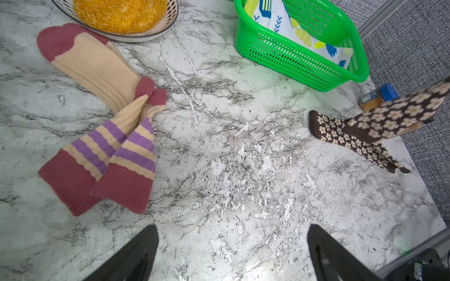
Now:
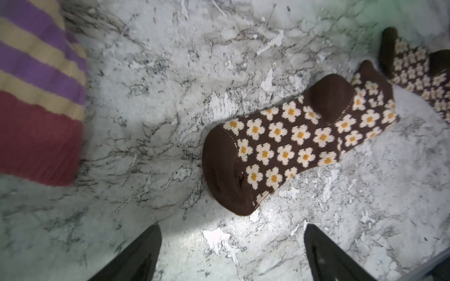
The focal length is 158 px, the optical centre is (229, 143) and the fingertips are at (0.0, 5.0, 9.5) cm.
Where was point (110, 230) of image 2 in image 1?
[160, 238]
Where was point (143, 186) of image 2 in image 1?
[177, 213]
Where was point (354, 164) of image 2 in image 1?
[304, 194]
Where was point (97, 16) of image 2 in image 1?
[158, 131]
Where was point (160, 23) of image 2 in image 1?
[185, 129]
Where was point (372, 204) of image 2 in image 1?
[322, 221]
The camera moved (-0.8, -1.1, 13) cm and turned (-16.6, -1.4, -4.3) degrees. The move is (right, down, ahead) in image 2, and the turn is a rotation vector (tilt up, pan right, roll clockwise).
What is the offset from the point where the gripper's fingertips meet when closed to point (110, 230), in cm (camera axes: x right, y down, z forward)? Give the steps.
Same point in image 1: (160, 238)
Lens distortion: small
With the camera's turn undone = (160, 238) rotated by (16.6, 1.4, 4.3) degrees = (167, 179)
Disparity in x = 167 - 110 = 57 px
Pixels from centre = 167 - 229 = -62 px
Depth = (focal length * move right - pixels from centre * move ahead) / disparity = (158 * (-0.8) - (-62) * 13) / 57 = (-126.4 - (-806)) / 57 = 679.6 / 57 = 11.9 cm
Right of the camera ≈ -9.0 cm
Down from the camera ≈ 6.2 cm
Offset = (right, down, depth) - fingertips = (-9.0, 6.2, 11.9) - (0.0, 5.0, 9.5) = (-9.0, 1.2, 2.4) cm
Between the fingers? no
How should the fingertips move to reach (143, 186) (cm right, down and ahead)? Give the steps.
Same point in image 1: (177, 213)
Lens distortion: small
With the camera's turn undone = (177, 213) rotated by (16.6, 1.4, 4.3) degrees = (182, 159)
Disparity in x = 182 - 143 = 39 px
Pixels from centre = 182 - 229 = -47 px
Depth = (focal length * move right - pixels from centre * move ahead) / disparity = (158 * (-0.8) - (-47) * 13) / 39 = (-126.4 - (-611)) / 39 = 484.6 / 39 = 12.4 cm
Right of the camera ≈ -6.9 cm
Down from the camera ≈ 3.2 cm
Offset = (right, down, depth) - fingertips = (-6.9, 3.2, 12.4) - (0.0, 5.0, 9.5) = (-6.9, -1.8, 2.9) cm
Between the fingers? no
